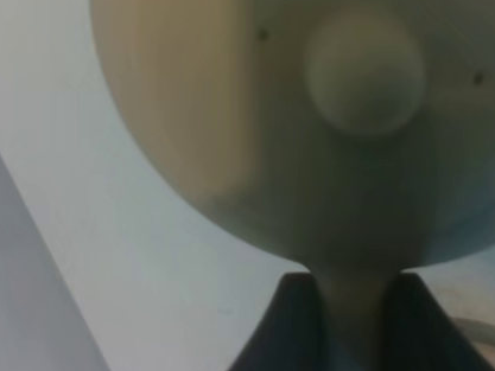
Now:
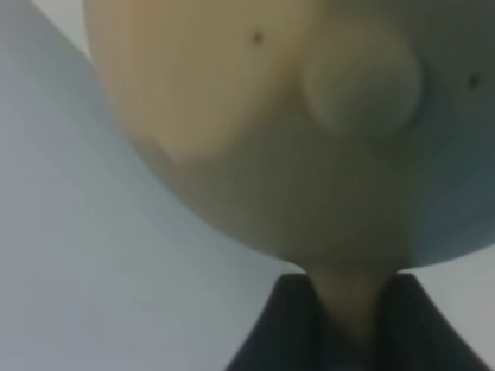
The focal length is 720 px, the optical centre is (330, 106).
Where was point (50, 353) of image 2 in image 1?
out of view
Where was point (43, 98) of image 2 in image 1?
out of view
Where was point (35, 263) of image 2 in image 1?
out of view
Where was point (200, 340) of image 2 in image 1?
out of view
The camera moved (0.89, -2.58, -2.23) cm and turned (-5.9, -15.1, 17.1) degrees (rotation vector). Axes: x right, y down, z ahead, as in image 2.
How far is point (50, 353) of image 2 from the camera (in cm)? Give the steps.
Match in image 1: out of view, so can't triangulate
Depth by eye ≈ 40.9 cm
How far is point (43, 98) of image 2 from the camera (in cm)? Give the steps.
Match in image 1: out of view, so can't triangulate
Depth by eye ≈ 42.3 cm
